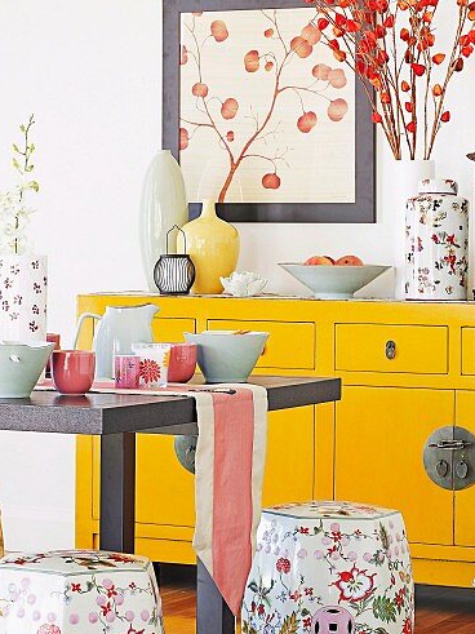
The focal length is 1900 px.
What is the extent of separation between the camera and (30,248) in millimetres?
6111

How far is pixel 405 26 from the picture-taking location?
5685 millimetres

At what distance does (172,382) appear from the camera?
3.79 metres

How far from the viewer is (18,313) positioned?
13.4ft

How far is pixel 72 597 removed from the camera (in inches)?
126

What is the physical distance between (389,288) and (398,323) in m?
0.49

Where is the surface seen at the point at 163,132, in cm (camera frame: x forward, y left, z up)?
(603, 24, 59)

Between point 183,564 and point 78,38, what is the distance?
1.78 meters

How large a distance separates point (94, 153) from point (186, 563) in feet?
4.77

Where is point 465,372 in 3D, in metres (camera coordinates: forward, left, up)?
(5.21, -0.62, -0.15)

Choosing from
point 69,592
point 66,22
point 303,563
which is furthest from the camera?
point 66,22

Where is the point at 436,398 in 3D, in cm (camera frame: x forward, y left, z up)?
(524, -55, -22)

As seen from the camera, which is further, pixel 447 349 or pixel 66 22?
pixel 66 22

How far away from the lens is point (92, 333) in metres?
5.42

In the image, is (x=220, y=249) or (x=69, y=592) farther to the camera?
(x=220, y=249)

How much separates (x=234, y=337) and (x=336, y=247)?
1987 millimetres

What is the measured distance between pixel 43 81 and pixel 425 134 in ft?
4.53

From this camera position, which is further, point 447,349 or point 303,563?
point 447,349

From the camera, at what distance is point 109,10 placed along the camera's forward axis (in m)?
6.14

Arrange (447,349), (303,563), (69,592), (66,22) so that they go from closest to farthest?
(69,592), (303,563), (447,349), (66,22)

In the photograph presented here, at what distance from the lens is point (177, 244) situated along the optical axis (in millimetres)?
5759

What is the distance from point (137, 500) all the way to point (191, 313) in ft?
1.95

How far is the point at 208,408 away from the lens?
3556 mm
